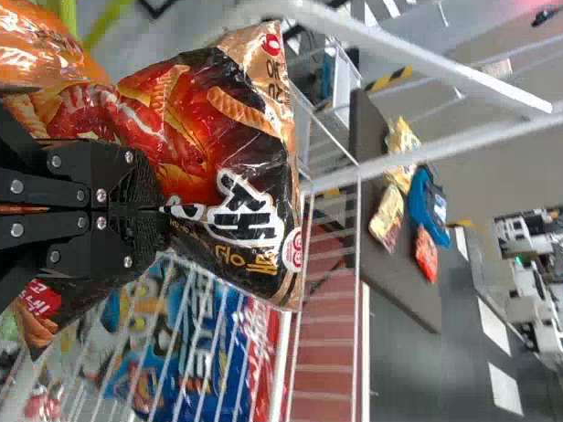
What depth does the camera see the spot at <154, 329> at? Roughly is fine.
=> It's roughly 0.4 m from the lens.
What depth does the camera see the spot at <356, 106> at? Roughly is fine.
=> It's roughly 1.3 m from the lens.
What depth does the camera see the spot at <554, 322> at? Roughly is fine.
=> It's roughly 6.8 m from the lens.
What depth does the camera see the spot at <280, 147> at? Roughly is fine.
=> It's roughly 0.2 m from the lens.
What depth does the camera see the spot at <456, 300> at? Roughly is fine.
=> It's roughly 4.6 m from the lens.
